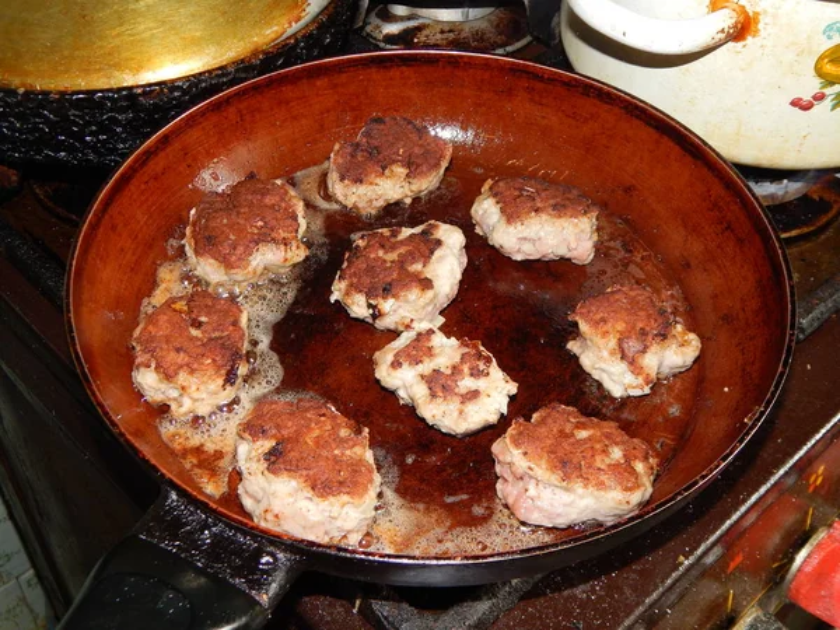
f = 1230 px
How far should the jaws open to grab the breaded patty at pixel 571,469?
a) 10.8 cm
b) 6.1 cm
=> b
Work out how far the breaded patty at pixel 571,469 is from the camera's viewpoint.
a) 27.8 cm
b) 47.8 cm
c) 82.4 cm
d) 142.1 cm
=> b
